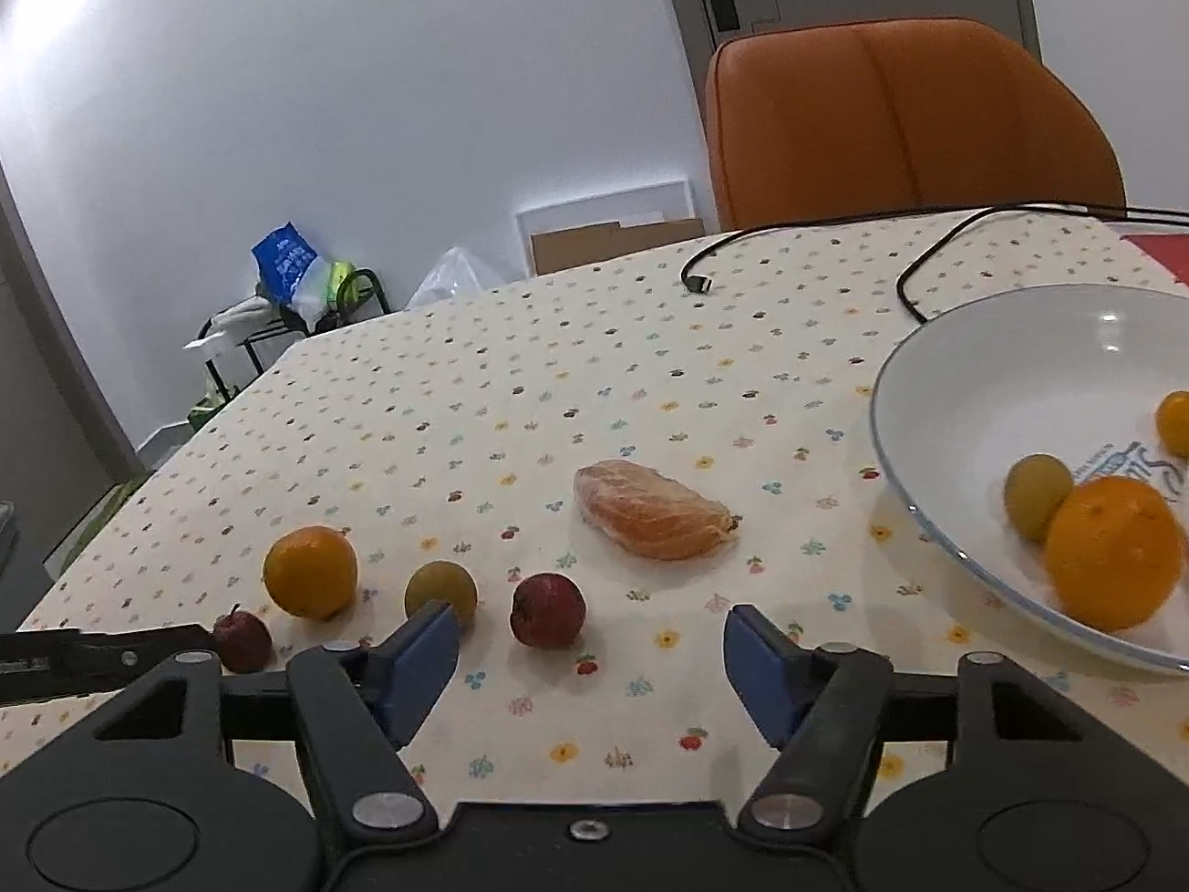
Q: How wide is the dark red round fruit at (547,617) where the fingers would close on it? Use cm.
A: Approximately 2.2 centimetres
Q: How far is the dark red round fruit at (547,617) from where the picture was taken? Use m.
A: Approximately 0.197 metres
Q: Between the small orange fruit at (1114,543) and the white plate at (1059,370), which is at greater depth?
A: The white plate
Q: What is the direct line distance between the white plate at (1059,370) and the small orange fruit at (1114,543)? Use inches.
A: Approximately 4.9 inches
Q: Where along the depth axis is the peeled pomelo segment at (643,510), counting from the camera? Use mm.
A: Approximately 222 millimetres
